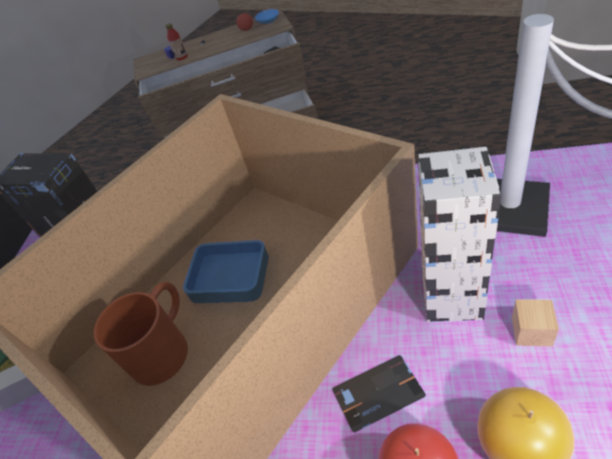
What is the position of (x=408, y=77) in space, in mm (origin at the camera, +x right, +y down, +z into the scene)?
(544, -809, 2515)

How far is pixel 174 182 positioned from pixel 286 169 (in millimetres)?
156

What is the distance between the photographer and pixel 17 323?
1.722 feet

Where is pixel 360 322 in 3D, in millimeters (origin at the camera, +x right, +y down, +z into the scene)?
(64, 110, 552)

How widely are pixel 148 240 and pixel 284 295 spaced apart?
1.005 feet

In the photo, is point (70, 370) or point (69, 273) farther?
point (70, 370)

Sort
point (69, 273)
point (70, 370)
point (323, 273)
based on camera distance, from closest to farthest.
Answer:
1. point (323, 273)
2. point (69, 273)
3. point (70, 370)

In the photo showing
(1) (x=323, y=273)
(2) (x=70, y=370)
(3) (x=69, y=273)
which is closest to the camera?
(1) (x=323, y=273)

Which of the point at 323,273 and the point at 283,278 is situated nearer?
the point at 323,273

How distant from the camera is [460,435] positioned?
45.7 cm

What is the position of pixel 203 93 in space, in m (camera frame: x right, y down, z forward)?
(-0.449, -0.593, 2.058)

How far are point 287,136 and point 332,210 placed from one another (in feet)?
0.415

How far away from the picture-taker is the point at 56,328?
56.7cm

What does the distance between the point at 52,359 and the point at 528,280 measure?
58.4cm

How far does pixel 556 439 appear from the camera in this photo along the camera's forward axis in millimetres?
380

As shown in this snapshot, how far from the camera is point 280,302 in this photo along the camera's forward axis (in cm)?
39.7

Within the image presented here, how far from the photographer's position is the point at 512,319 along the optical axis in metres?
0.524

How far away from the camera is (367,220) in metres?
0.475

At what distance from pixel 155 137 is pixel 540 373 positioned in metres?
2.485

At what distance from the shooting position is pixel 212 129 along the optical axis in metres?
0.658

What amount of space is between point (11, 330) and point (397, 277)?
45.5 centimetres

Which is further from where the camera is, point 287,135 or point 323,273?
point 287,135

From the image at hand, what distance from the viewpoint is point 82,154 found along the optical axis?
266.1 cm
